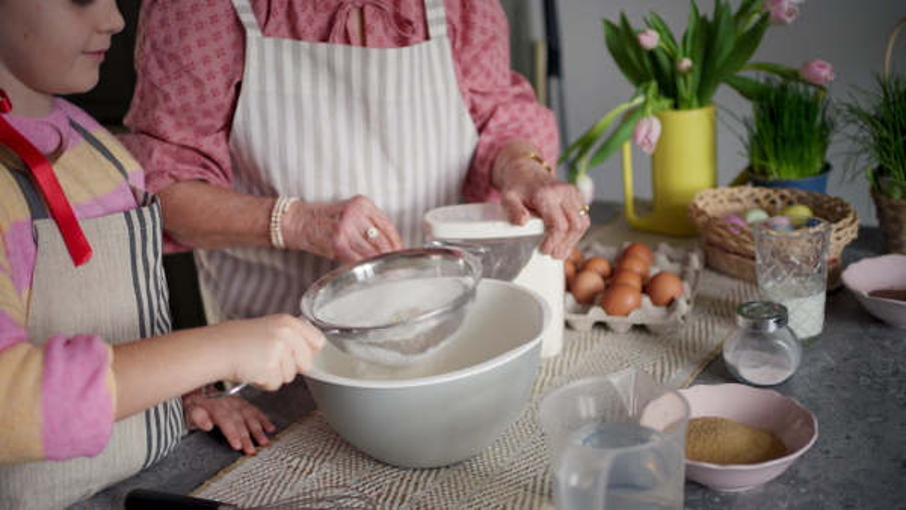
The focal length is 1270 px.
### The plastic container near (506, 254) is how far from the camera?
around 146 cm

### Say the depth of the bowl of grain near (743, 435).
around 125 cm

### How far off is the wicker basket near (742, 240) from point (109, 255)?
around 85 cm

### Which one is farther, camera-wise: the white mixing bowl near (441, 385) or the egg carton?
the egg carton

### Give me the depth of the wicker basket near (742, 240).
around 169 cm

